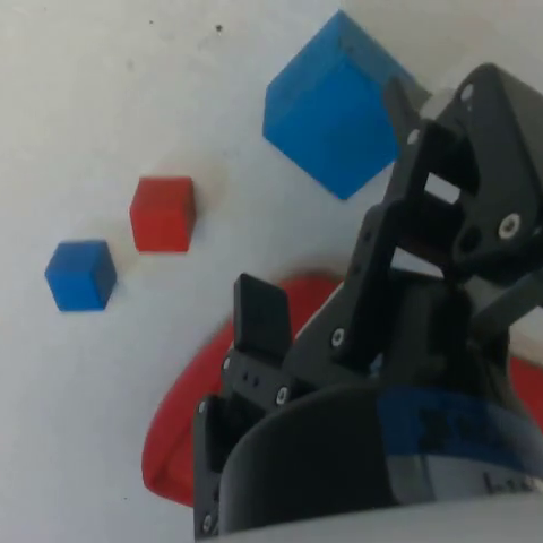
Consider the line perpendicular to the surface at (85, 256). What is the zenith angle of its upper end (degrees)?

89°

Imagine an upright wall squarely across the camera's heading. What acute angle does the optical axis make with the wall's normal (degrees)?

50°

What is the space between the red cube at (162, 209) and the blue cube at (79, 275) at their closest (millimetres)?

33mm

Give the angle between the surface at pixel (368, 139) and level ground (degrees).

2°

